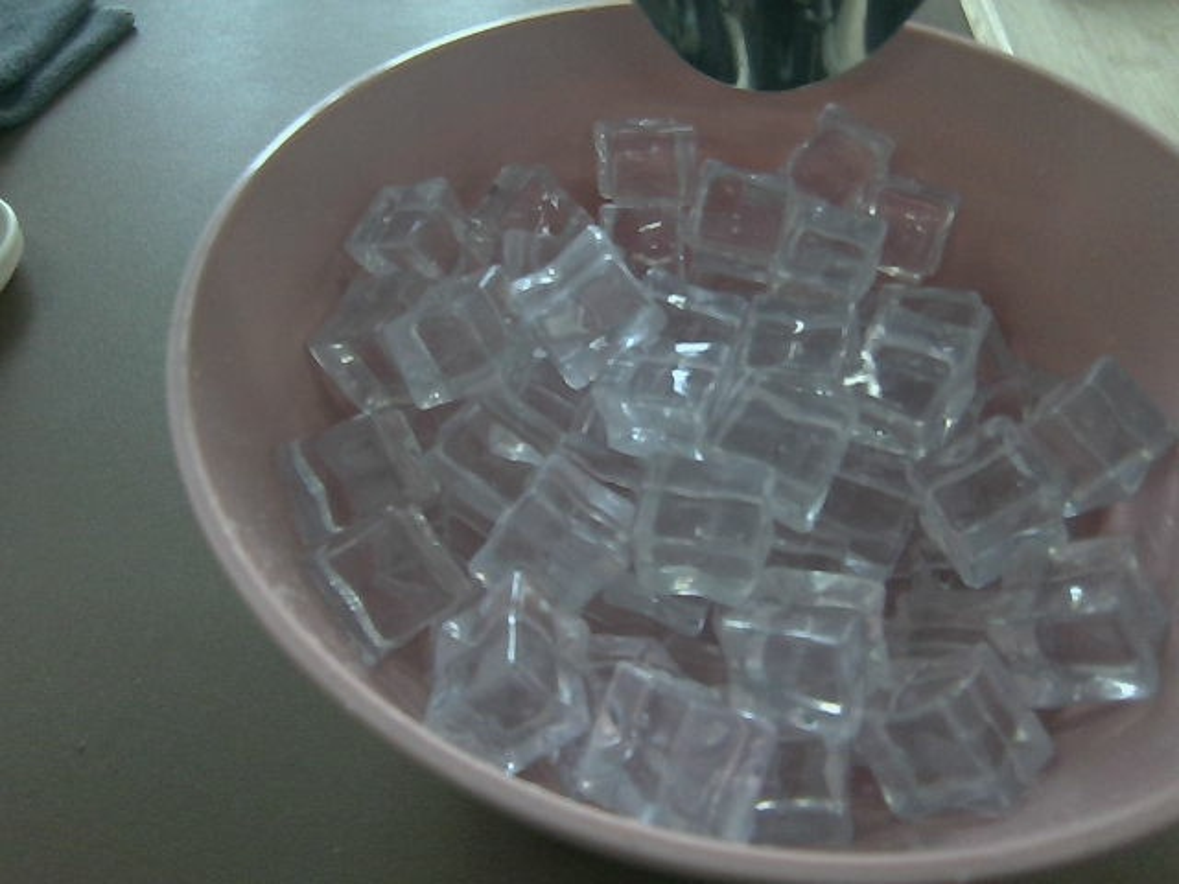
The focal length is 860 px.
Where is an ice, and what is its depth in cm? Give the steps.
Pixel: (673, 759)
Edge pixels: (594, 727), (761, 783)
Size in pixels = sqrt((761 - 594)^2 + (783 - 727)^2) = 176 px
Real size: about 2.9 cm
Distance = focal length * real size / size in pixels = 860 * 2.9 / 176 = 14.2 cm
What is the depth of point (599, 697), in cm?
15.0
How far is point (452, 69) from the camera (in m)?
0.208
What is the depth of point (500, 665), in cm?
14.5
